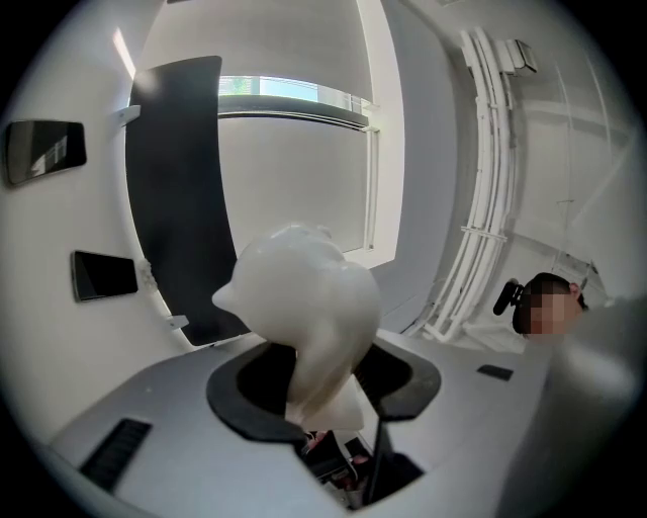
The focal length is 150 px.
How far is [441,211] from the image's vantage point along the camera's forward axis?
1029 millimetres

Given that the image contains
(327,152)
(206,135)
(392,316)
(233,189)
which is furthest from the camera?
(392,316)

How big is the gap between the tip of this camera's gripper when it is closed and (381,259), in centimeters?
80.6

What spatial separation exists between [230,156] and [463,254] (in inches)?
77.23

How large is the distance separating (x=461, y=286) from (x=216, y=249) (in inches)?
80.28

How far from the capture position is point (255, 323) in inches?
2.89

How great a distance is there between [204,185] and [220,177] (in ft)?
0.132

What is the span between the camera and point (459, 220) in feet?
4.042

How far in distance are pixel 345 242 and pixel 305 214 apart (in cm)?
29.8

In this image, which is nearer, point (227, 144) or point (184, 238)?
point (184, 238)

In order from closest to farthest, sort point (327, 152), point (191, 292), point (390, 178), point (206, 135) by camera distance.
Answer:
point (206, 135), point (191, 292), point (327, 152), point (390, 178)

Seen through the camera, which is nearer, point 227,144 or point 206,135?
point 206,135

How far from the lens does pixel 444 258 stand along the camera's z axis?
57.17 inches

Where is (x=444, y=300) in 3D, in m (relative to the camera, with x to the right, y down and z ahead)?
(1.464, 0.517, 1.505)

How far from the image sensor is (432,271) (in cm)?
134.2

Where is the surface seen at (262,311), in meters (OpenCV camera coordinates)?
(-0.030, 0.027, 0.072)

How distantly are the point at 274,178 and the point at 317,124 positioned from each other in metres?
0.325

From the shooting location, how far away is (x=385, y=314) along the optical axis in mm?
1089

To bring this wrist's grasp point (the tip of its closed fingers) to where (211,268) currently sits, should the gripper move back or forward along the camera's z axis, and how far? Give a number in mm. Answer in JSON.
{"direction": "forward", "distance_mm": 222}

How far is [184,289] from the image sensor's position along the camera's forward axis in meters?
0.310

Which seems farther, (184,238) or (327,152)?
(327,152)

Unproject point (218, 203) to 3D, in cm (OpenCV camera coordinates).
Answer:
(-23.4, -12.3, 29.7)

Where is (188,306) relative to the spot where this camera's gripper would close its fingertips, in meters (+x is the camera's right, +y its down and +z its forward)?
(-0.371, 0.078, 0.215)

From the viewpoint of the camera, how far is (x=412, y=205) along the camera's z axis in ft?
2.550

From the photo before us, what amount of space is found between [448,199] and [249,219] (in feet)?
4.954

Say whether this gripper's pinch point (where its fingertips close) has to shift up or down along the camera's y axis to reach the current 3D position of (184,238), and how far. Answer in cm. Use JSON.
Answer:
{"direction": "up", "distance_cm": 9.9}

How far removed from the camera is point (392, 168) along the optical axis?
688 millimetres
